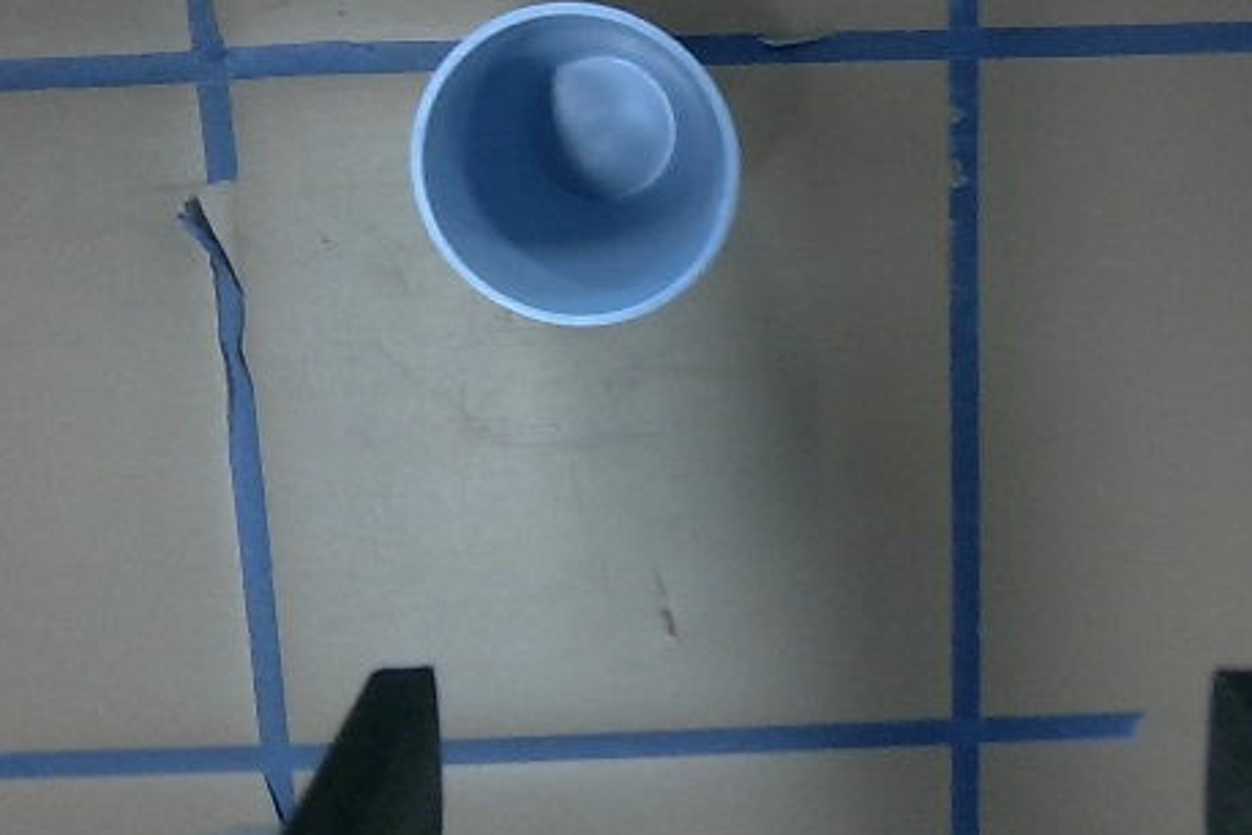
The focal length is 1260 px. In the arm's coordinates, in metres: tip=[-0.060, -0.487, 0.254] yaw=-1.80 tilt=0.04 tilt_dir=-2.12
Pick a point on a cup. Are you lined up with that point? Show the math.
Cup: at (574, 137)
Going straight down, the gripper lands at: (729, 319)
Error right in the image ≈ -0.049 m
Error up in the image ≈ 0.061 m
Image right, in the arm's axes = (cos(yaw), sin(yaw)) = (cos(-1.80), sin(-1.80)) = (-0.227, -0.974)
Image up, in the arm's axes = (-sin(yaw), cos(yaw)) = (0.974, -0.227)
Move = error right × image right + error up × image up = -0.049 × (-0.227, -0.974) + 0.061 × (0.974, -0.227) = (0.071, 0.034) m
Target = tip + move = (-0.060, -0.487) + (0.071, 0.034) = (0.011, -0.453) m
Length of the move = √(0.071² + 0.034²) = 0.079 m
Lined up (within 0.02 m)? 0.079 ≥ 0.02, so no
